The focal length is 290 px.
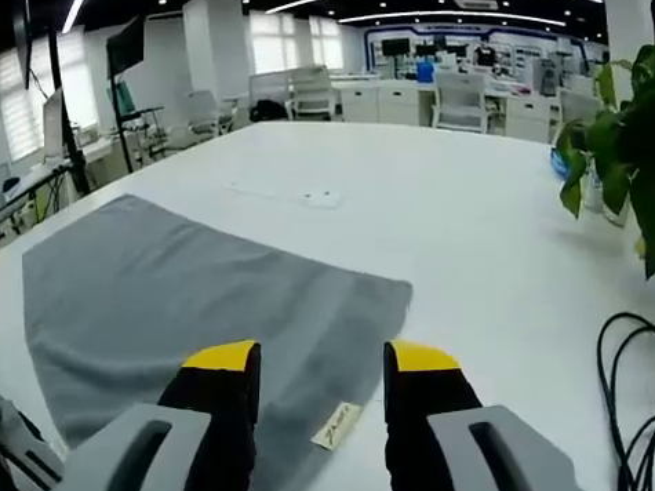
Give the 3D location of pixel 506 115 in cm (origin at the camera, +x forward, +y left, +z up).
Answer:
(191.6, -152.0, 103.3)

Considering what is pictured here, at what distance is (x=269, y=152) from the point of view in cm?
75.7

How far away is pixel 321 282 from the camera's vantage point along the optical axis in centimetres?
31.0

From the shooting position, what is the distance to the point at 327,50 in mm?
5525

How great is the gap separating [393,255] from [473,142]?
0.562 metres

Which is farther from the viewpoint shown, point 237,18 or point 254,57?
point 254,57

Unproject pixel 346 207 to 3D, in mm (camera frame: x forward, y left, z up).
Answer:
(445, -30, 58)

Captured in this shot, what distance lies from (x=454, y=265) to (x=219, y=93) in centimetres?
447.4

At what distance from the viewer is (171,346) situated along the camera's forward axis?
0.791 feet

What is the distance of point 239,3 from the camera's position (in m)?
3.399

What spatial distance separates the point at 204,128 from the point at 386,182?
10.616 ft

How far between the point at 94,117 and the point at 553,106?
579.2 centimetres

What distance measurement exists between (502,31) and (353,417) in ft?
24.073

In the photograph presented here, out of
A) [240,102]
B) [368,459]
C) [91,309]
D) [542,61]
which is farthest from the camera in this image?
[240,102]

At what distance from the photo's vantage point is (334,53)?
565.3 cm

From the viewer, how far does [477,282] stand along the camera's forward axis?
11.11 inches

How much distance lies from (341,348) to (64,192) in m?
2.355

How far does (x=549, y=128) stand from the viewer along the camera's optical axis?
5.697 ft

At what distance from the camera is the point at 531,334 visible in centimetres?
21.3

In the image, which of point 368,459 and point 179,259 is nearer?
point 368,459

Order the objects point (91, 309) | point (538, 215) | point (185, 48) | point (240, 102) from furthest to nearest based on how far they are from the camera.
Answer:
point (185, 48) → point (240, 102) → point (538, 215) → point (91, 309)

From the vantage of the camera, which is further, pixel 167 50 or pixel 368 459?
pixel 167 50

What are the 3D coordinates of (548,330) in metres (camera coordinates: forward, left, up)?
(0.210, -0.210, -0.087)
